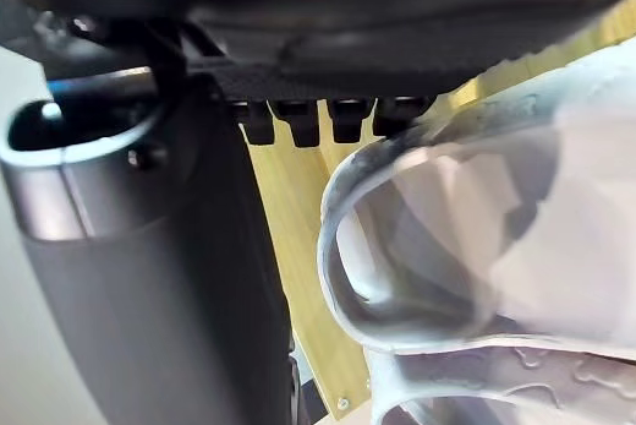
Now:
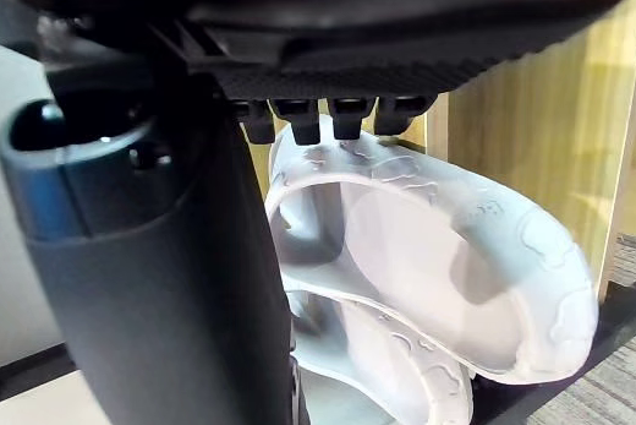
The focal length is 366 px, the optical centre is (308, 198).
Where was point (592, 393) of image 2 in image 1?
out of view
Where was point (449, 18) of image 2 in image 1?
on the gripper
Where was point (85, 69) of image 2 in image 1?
on the gripper
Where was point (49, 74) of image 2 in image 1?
on the gripper
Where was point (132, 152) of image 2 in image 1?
on the gripper
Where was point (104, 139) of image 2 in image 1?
on the gripper
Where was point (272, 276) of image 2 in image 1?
on the gripper
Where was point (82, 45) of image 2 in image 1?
on the gripper
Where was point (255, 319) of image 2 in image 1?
on the gripper
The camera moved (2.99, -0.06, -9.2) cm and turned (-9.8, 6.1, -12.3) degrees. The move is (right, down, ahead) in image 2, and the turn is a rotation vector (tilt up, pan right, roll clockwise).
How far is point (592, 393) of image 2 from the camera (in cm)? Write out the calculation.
Match in image 1: out of view, so can't triangulate
Depth by eye ≈ 63.4 cm
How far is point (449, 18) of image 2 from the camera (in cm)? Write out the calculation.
Match in image 1: it moves with the camera, so can't triangulate
Depth by eye ≈ 5.1 cm
